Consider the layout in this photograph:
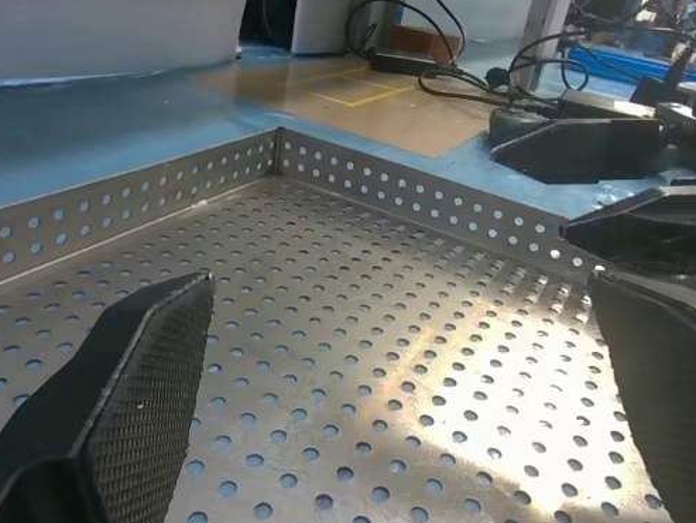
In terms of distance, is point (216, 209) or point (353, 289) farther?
point (216, 209)

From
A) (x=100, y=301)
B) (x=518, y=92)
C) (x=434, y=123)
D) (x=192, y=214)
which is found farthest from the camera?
(x=518, y=92)

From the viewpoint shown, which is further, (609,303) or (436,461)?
(436,461)

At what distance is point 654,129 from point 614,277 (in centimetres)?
16.3

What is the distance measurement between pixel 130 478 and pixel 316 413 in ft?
0.561

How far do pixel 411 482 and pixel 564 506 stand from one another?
2.26 inches

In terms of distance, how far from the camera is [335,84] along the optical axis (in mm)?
806

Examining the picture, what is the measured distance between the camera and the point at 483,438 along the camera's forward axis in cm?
23.6

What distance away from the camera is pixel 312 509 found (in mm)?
194

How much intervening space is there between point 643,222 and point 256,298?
19.5cm

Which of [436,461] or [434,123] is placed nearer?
[436,461]

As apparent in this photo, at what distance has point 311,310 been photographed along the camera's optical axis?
0.982 feet

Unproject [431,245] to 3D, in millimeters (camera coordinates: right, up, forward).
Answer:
(58, 12, 390)

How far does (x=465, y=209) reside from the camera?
395mm

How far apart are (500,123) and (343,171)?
0.297m

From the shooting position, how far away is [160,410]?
78mm

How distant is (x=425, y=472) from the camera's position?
216 millimetres

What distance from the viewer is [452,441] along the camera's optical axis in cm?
23.2

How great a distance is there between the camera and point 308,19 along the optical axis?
3.108 feet

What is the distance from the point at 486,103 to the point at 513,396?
0.665m

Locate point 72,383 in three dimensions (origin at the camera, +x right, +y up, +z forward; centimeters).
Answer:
(-3.3, -1.5, 6.6)

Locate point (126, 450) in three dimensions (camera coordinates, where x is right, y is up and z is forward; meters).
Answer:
(-0.027, -0.023, 0.068)

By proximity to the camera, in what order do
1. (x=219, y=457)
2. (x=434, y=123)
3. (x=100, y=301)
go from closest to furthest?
(x=219, y=457) < (x=100, y=301) < (x=434, y=123)
